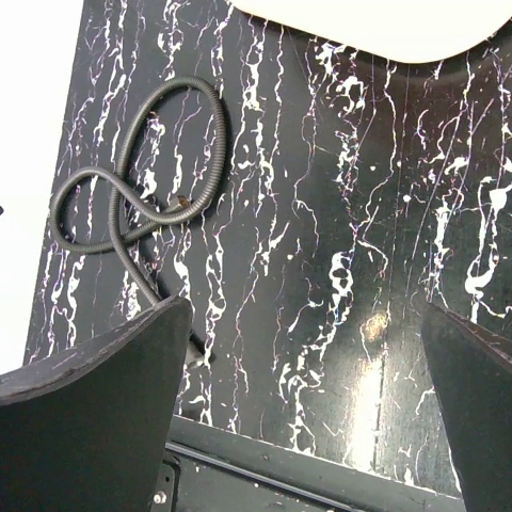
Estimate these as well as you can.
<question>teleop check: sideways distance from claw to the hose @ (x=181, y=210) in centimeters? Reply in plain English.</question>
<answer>Best guess: 15 centimetres to the left.</answer>
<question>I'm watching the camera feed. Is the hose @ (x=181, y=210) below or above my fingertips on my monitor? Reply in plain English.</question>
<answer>The hose @ (x=181, y=210) appears above the fingertips in the photo.</answer>
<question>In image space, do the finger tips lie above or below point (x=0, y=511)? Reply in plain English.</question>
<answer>The finger tips appear above point (x=0, y=511) in the picture.</answer>
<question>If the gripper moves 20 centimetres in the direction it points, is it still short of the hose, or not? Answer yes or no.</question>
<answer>Yes</answer>
